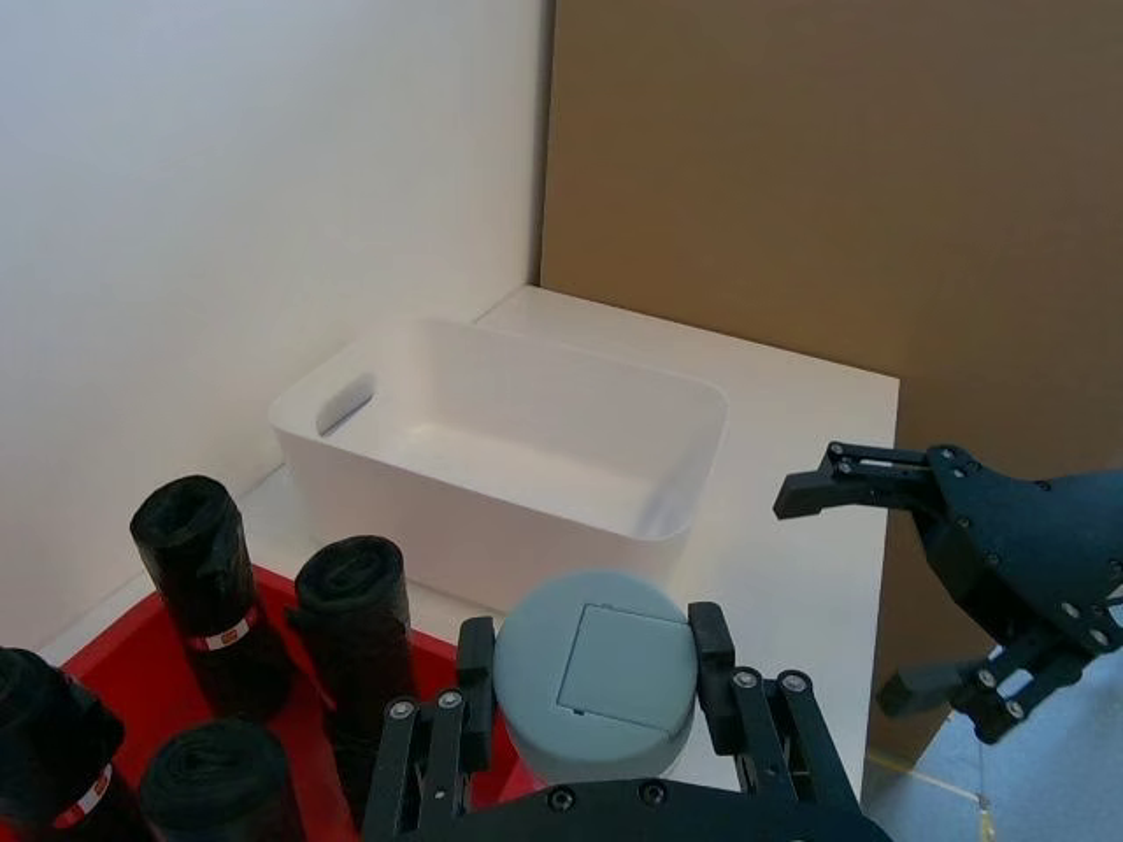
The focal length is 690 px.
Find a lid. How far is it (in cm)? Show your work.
Location: (588, 676)
Edge pixels: (493, 683), (696, 668)
Size in pixels = √((696 − 493)² + (683 − 668)²) = 204 px
Physical size ≈ 4.9 cm
Distance from the camera = focal length × physical size ÷ size in pixels = 690 × 4.9 ÷ 204 = 16.6 cm
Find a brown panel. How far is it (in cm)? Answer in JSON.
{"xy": [825, 192], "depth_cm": 76.9}
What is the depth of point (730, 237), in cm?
83.4
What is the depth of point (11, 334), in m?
0.369
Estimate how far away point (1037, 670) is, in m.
0.211
